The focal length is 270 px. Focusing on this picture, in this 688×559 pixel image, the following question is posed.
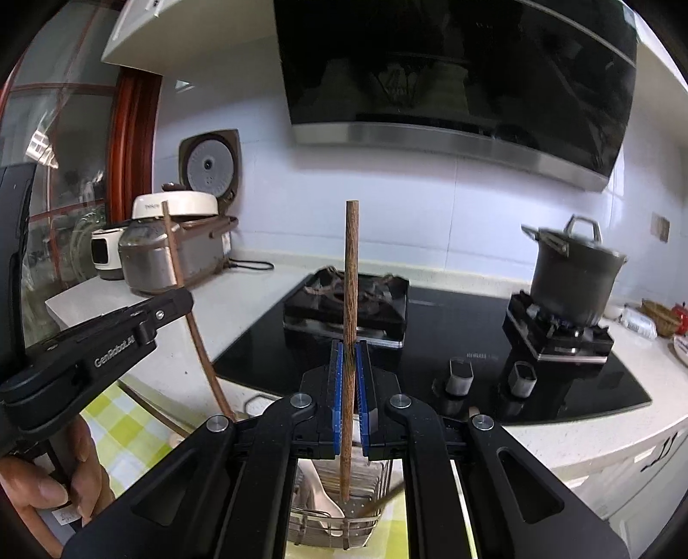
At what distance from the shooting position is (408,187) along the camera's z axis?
0.689m

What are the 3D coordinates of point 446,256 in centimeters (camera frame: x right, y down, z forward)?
(29.2, -8.0, 73.2)

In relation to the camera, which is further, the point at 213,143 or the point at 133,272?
the point at 213,143

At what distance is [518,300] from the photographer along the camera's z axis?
50.3 cm

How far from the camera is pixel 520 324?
47.2 cm

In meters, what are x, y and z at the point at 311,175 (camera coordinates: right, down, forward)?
(-0.103, -0.323, 0.734)

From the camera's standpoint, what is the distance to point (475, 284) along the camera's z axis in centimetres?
70.4

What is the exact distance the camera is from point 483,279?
0.712 meters

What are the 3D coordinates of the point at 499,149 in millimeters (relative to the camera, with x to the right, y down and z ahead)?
(377, -330, 510)

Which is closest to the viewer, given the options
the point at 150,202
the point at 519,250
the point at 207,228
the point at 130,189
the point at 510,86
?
the point at 510,86

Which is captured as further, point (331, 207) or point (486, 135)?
point (331, 207)

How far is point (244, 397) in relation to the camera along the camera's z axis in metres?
0.301

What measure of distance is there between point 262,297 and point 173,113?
2.942 ft

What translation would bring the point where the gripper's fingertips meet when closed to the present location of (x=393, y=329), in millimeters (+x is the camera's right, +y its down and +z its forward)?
(75, 35, 289)

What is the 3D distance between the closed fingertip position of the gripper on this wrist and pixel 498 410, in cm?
28.2

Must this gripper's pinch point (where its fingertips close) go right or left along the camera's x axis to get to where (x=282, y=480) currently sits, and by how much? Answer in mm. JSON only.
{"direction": "left", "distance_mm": 16}

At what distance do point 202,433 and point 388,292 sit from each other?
453 millimetres

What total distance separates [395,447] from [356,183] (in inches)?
28.82

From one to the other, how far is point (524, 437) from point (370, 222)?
651 millimetres

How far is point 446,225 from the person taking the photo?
702 millimetres

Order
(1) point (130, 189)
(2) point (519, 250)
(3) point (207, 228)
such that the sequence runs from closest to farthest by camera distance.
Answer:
(3) point (207, 228), (2) point (519, 250), (1) point (130, 189)

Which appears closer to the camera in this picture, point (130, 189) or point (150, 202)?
point (150, 202)

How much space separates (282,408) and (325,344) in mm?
357

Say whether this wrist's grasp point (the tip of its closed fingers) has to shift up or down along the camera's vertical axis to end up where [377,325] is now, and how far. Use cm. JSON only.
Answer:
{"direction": "down", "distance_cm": 3.0}

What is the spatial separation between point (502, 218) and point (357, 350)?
0.734m

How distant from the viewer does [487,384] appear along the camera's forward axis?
0.330 meters

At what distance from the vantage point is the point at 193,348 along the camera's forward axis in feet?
1.255
